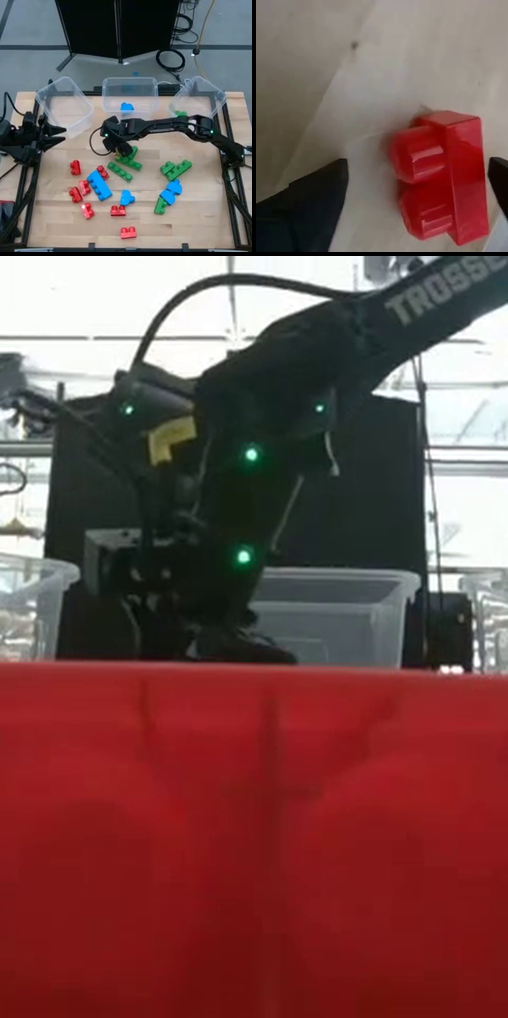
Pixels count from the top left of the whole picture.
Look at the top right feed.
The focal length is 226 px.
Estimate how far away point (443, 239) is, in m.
0.149
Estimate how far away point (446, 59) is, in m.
0.126
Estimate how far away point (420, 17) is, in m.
0.115
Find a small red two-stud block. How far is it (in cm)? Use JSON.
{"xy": [441, 178], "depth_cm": 10.8}
